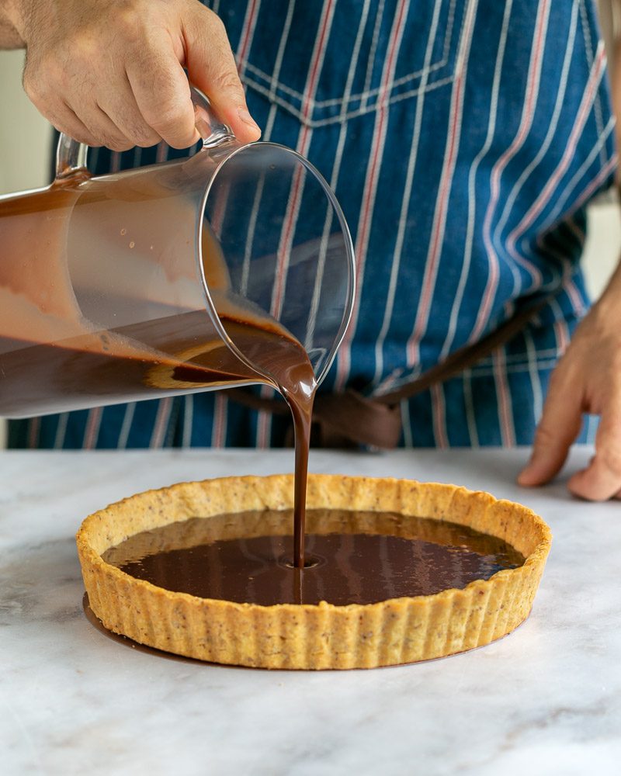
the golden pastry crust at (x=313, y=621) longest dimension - 22.9 cm
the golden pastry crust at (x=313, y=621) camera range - 76.2 cm
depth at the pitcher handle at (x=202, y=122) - 82.9 cm
